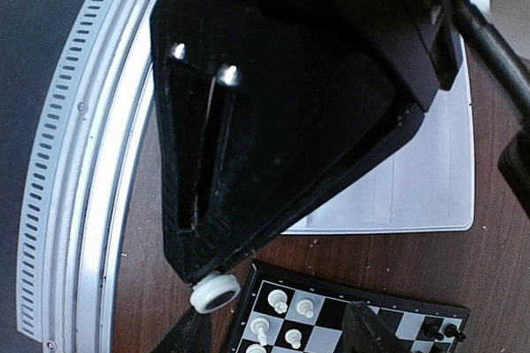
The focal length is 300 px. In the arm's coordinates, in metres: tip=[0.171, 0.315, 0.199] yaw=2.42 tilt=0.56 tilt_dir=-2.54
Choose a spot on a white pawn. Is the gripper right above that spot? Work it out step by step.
White pawn: pixel (278, 298)
Spot straight below the gripper: (248, 241)
Offset right in the picture ≈ 0.026 m
Offset up in the picture ≈ -0.052 m
Picture right, in the arm's axes = (cos(yaw), sin(yaw)) = (cos(2.42), sin(2.42)) = (-0.751, 0.661)
Picture up, in the arm's axes = (-sin(yaw), cos(yaw)) = (-0.661, -0.751)
Move = offset right × picture right + offset up × picture up = 0.026 × (-0.751, 0.661) + (-0.052) × (-0.661, -0.751) = (0.015, 0.056) m
Target = tip + move = (0.171, 0.315) + (0.015, 0.056) = (0.186, 0.371) m
Length of the move = √(0.015² + 0.056²) = 0.058 m
Lined up (within 0.02 m)? 0.058 ≥ 0.02, so no
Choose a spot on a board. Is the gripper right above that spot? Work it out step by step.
Board: pixel (406, 316)
Spot straight below the gripper: (248, 241)
Offset right in the picture ≈ 0.165 m
Offset up in the picture ≈ -0.096 m
Picture right, in the arm's axes = (cos(yaw), sin(yaw)) = (cos(2.42), sin(2.42)) = (-0.751, 0.661)
Picture up, in the arm's axes = (-sin(yaw), cos(yaw)) = (-0.661, -0.751)
Move = offset right × picture right + offset up × picture up = 0.165 × (-0.751, 0.661) + (-0.096) × (-0.661, -0.751) = (-0.060, 0.181) m
Target = tip + move = (0.171, 0.315) + (-0.060, 0.181) = (0.111, 0.496) m
Length of the move = √((-0.060)² + 0.181²) = 0.191 m
Lined up (within 0.02 m)? 0.191 ≥ 0.02, so no
